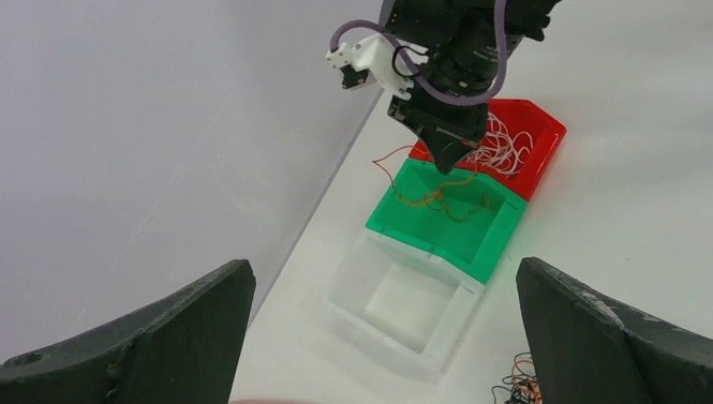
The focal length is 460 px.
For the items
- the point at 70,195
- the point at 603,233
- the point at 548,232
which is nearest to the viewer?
the point at 603,233

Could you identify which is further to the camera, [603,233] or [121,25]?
[121,25]

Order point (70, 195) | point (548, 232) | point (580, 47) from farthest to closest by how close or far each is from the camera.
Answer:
point (580, 47) → point (70, 195) → point (548, 232)

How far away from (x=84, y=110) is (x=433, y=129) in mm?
455

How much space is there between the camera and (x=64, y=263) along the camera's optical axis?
623 mm

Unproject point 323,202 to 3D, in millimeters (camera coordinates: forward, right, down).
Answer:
(860, -59, 0)

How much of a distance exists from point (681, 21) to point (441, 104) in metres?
0.441

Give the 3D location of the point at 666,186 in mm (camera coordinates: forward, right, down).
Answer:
(509, 360, -18)

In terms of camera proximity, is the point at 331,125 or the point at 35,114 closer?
the point at 35,114

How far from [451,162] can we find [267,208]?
404 mm

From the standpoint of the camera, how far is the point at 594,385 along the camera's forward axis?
89 millimetres

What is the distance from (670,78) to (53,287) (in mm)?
847

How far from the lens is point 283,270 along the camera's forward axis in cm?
82.3

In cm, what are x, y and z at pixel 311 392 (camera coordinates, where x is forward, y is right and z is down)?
(64.6, -6.2, 26.6)

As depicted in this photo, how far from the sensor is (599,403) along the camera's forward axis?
0.286 ft

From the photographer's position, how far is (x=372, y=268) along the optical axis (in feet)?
2.175

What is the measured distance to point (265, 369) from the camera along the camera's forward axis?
0.720 metres

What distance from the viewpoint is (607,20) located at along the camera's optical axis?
0.695m

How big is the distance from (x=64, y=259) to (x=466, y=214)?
0.538m

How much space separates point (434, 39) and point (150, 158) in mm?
473

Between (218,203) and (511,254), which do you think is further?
(218,203)

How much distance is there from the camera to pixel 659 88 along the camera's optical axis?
1.907 feet

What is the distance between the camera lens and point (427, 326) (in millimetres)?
596
